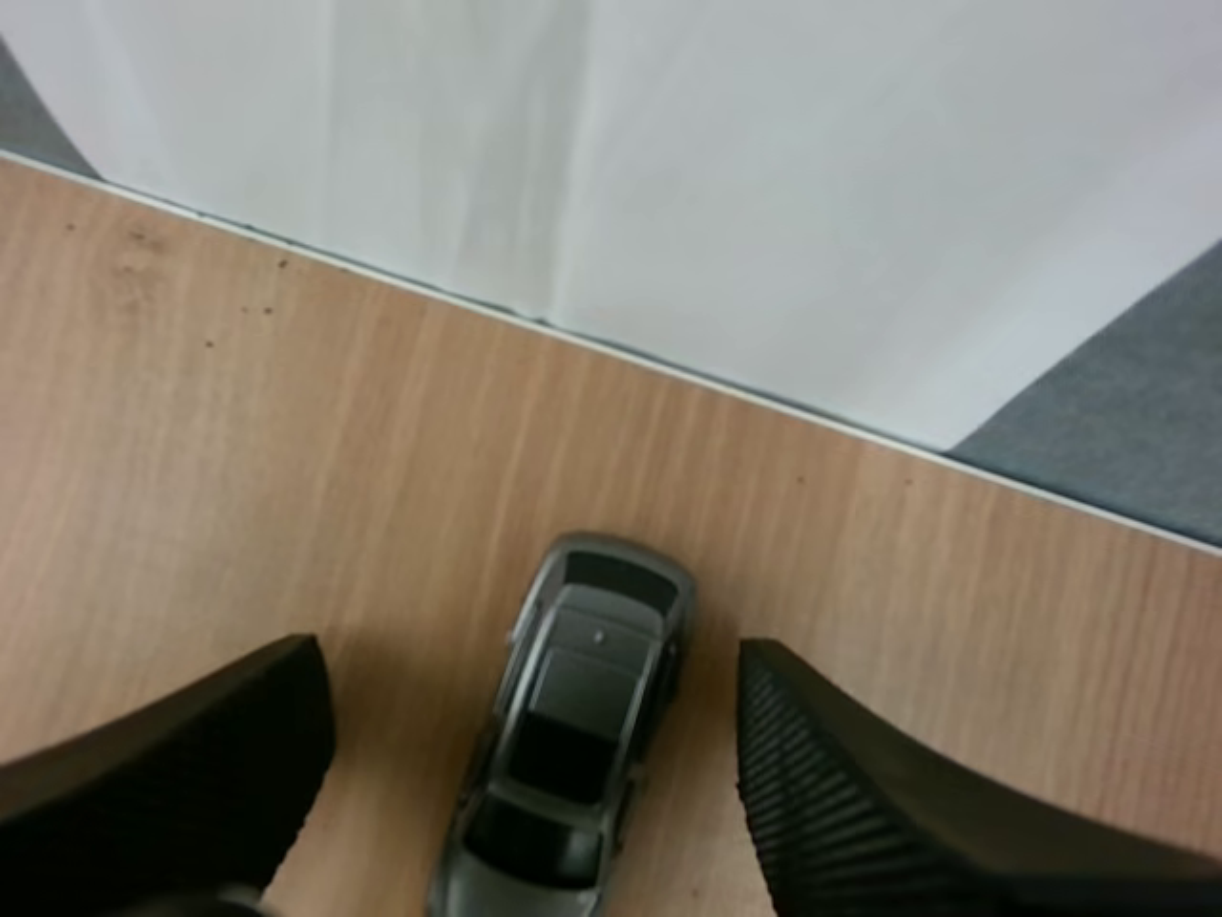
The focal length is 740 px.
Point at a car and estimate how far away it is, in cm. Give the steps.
Location: (600, 635)
Edges: (491, 716), (641, 764)
Size in pixels = √((641 - 491)² + (764 - 716)²) = 157 px
Physical size ≈ 2.3 cm
Distance from the camera = focal length × physical size / size in pixels = 740 × 2.3 / 157 = 10.8 cm
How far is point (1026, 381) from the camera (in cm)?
11.0
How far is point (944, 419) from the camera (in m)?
0.124
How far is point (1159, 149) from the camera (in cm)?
7.1
